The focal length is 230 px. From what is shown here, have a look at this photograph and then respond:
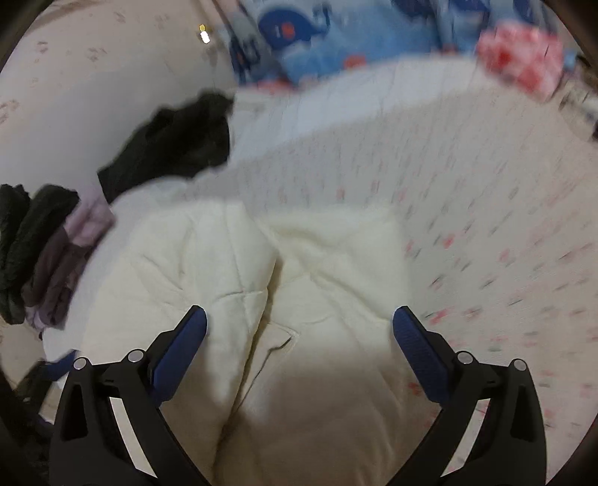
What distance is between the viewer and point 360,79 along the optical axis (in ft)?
1.771

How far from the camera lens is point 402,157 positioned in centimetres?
29.8

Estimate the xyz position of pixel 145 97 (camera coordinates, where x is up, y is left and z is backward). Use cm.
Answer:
(69.5, 72.4, -75.4)

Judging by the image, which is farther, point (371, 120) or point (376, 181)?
point (371, 120)

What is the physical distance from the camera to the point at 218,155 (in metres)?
0.605

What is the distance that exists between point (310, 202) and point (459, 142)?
0.819ft

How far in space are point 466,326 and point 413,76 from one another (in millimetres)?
595

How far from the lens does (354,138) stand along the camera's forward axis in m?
0.400

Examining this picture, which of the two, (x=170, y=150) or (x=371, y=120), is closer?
(x=371, y=120)

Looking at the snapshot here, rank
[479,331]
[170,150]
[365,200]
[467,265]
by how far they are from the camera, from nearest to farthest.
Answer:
[479,331] < [467,265] < [365,200] < [170,150]

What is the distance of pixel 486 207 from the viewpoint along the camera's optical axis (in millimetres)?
178

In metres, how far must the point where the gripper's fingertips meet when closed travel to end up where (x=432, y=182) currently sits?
0.226

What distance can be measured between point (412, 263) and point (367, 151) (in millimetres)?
239

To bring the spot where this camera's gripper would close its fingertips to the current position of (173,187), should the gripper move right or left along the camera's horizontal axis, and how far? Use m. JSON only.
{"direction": "left", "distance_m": 0.359}

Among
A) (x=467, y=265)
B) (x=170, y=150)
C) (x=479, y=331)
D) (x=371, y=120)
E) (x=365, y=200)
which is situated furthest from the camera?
(x=170, y=150)

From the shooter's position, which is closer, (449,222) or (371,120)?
(449,222)

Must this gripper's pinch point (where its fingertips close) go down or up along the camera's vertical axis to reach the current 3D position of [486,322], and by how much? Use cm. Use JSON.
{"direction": "down", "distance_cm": 2.3}

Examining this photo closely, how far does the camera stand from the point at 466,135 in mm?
255

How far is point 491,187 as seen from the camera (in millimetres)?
186

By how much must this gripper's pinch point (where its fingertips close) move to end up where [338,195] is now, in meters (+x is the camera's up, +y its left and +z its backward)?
(0.103, -0.056, -0.184)

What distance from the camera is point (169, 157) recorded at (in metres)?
0.552

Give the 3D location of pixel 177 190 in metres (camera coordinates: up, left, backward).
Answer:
(0.149, 0.337, -0.579)

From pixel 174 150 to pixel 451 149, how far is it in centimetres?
65.3

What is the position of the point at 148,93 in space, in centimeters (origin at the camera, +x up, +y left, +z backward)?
(72.4, 71.9, -76.2)

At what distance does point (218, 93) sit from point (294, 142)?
49.1 centimetres

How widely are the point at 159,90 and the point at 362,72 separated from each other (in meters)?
0.954

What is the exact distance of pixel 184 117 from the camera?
0.523 meters
